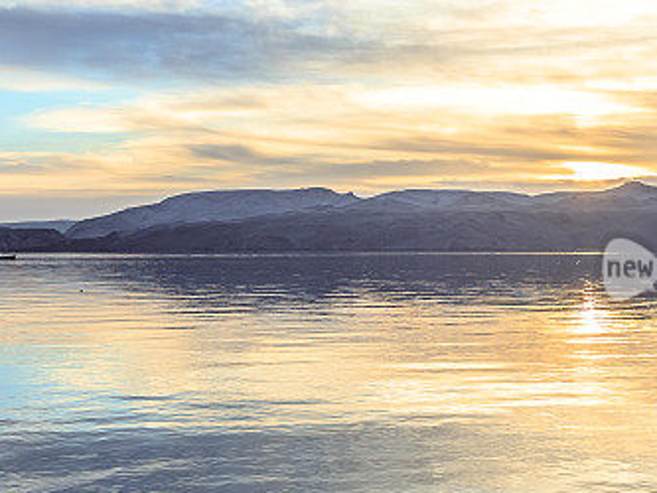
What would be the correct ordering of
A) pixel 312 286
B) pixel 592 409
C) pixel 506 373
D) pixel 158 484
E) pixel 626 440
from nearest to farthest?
1. pixel 158 484
2. pixel 626 440
3. pixel 592 409
4. pixel 506 373
5. pixel 312 286

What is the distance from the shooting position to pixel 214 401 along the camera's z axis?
19.2 metres

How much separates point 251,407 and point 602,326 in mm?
21892

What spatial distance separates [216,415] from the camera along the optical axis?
17.8m

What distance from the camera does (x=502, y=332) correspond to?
3430 cm

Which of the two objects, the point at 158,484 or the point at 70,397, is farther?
the point at 70,397

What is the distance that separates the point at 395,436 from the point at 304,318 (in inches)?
922

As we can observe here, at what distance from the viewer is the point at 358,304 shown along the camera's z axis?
48.4 meters

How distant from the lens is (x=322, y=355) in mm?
26647

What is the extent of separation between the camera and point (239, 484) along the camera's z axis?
12.9m

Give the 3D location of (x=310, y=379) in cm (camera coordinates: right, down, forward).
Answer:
(-38, 274, 2226)

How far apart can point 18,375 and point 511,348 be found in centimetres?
1318

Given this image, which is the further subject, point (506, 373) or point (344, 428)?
point (506, 373)

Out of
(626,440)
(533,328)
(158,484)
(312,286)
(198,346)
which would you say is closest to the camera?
(158,484)

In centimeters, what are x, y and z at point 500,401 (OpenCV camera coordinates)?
(305, 278, 1964)

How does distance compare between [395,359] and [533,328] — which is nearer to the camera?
[395,359]

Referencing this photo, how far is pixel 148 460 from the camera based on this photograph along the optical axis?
1424 centimetres

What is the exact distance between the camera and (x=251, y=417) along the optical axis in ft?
57.8

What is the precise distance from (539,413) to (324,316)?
878 inches

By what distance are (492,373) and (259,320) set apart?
51.5ft

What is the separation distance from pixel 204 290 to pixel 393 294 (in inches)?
437

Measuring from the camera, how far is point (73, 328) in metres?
34.9

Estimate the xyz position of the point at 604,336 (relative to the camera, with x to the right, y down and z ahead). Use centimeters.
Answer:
(840, 277, 3383)
